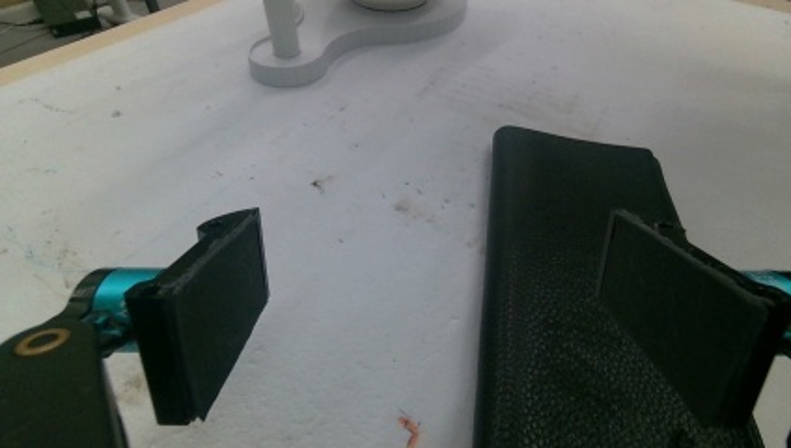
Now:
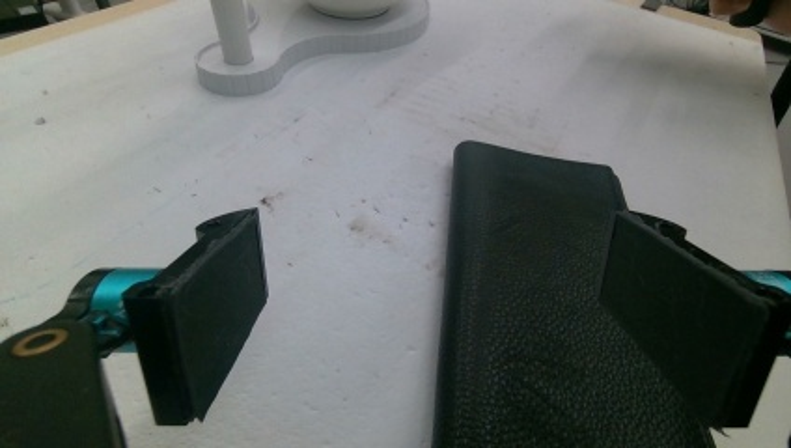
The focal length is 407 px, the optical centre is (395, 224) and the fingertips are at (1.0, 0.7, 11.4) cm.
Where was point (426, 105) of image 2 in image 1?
[465, 93]
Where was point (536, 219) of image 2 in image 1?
[574, 200]
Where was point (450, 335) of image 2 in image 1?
[492, 304]
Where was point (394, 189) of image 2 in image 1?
[436, 172]
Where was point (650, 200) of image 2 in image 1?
[692, 183]
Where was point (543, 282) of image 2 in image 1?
[581, 258]
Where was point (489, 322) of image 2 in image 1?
[529, 293]
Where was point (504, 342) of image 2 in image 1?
[544, 312]
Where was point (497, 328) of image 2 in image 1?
[536, 299]
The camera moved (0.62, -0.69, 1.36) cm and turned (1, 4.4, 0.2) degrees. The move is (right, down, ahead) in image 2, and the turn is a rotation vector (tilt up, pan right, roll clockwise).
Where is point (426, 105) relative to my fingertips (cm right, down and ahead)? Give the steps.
In image 1: (465, 93)
Lens distortion: small
Corrected for the turn = (465, 93) rotated by (-1, -4.4, -0.2) degrees = (432, 102)
Shift in x = 432 - 426 = 6 px, too small to triangulate
Estimated depth ≈ 29.6 cm
Right of the camera = (x - centre x) · depth / focal length = (426 - 395) · 29.6 / 407 = 2.3 cm
Down from the camera = (y - centre y) · depth / focal length = (105 - 224) · 29.6 / 407 = -8.7 cm
From the fingertips = (right, down, depth) - fingertips = (2.3, -8.7, 29.6) - (1.0, 0.7, 11.4) = (1.3, -9.4, 18.2) cm
If I closed now, would that point be between the fingertips? no
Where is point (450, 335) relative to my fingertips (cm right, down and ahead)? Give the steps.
In image 1: (492, 304)
Lens distortion: small
Corrected for the turn = (492, 304) rotated by (-1, -4.4, -0.2) degrees = (460, 310)
Shift in y = 310 - 335 = -25 px
Pixels from centre = 310 - 224 = 86 px
Depth = (focal length · move down - pixels from centre · move ahead) / shift = (407 · (-0.69) - 86 · 1.36) / (-25) = (-280.83 - 116.96) / (-25) = -397.79 / (-25) = 15.9 cm
Right of the camera = (x - centre x) · depth / focal length = (450 - 395) · 15.9 / 407 = 2.1 cm
Down from the camera = (y - centre y) · depth / focal length = (335 - 224) · 15.9 / 407 = 4.3 cm
From the fingertips = (right, down, depth) - fingertips = (2.1, 4.3, 15.9) - (1.0, 0.7, 11.4) = (1.1, 3.6, 4.5) cm
If I closed now, would that point be between the fingertips? no
